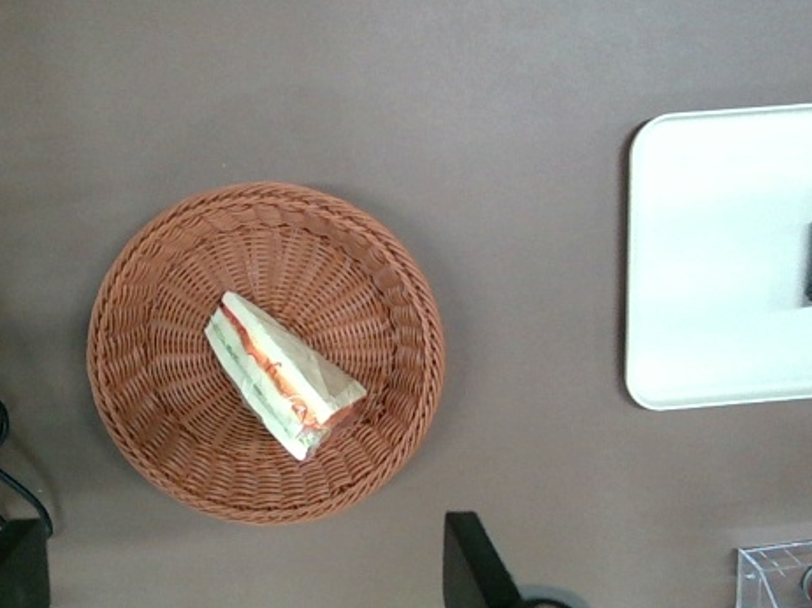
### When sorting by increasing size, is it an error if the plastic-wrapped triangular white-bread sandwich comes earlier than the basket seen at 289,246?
no

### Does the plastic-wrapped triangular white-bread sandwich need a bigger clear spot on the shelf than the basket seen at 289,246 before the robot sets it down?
no

